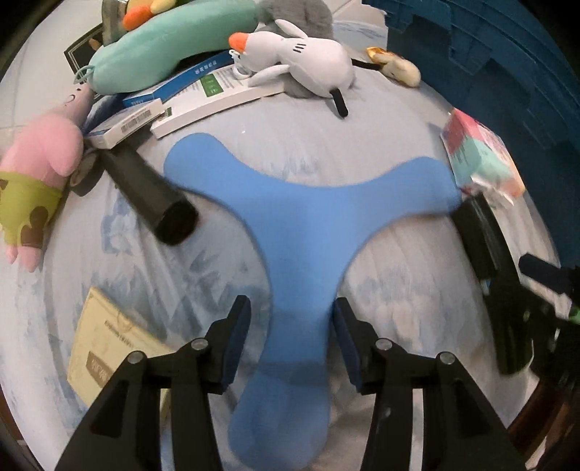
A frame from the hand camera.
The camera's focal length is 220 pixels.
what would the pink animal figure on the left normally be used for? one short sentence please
it's a toy, so it's normally for playing with.
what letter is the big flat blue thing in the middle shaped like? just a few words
like a letter y
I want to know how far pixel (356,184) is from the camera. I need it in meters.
Around 0.148 m.
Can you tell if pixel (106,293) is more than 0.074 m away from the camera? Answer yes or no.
yes
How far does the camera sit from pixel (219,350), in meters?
It's roughly 0.075 m from the lens.
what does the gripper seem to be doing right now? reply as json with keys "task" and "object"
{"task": "reaching to pick up an item from a pile of mixed objects", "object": "blue y-shaped item"}
